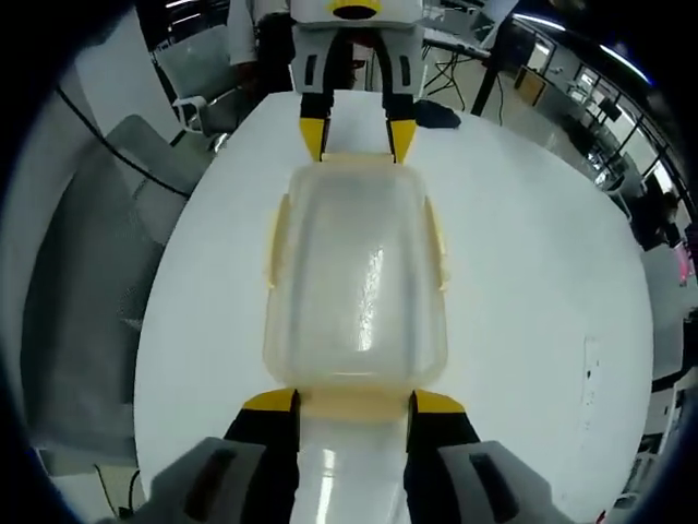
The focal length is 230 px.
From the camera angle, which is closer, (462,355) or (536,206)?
(462,355)

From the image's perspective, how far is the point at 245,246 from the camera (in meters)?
0.22

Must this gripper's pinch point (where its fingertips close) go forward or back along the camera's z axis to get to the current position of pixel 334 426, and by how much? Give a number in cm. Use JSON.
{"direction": "forward", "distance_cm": 3.6}

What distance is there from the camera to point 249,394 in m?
0.17

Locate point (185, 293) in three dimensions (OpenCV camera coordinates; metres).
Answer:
(-0.176, 0.015, 0.201)

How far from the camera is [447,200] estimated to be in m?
0.25

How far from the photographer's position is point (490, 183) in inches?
10.38

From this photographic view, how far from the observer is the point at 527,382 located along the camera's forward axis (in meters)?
0.17

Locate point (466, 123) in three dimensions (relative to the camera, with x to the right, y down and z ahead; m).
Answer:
(0.223, -0.297, 0.325)

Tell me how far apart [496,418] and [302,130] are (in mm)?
316

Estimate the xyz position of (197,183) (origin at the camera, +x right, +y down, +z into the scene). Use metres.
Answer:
(-0.225, -0.140, 0.265)

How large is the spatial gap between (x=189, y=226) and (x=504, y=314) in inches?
14.84

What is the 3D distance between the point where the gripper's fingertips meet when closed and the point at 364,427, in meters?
0.08

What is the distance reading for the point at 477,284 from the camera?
0.687 ft

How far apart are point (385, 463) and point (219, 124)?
1135 millimetres

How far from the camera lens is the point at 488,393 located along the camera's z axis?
17.1 centimetres

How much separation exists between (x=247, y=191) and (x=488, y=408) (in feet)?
1.17

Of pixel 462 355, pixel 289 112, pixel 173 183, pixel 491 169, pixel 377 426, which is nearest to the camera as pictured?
pixel 377 426

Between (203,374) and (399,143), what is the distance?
0.27 metres

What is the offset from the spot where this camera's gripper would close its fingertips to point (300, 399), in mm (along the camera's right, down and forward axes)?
(-38, 9, -19)

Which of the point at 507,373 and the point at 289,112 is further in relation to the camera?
the point at 289,112

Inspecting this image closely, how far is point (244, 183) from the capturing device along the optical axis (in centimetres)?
25.3

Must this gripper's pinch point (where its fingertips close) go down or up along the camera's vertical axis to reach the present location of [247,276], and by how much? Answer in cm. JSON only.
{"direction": "up", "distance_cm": 5.7}

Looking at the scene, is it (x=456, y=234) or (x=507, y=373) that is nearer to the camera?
(x=507, y=373)

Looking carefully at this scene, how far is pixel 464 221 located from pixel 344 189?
0.14 metres

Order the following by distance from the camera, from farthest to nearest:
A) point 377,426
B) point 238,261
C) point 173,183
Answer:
point 173,183
point 238,261
point 377,426

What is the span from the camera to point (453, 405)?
0.08 m
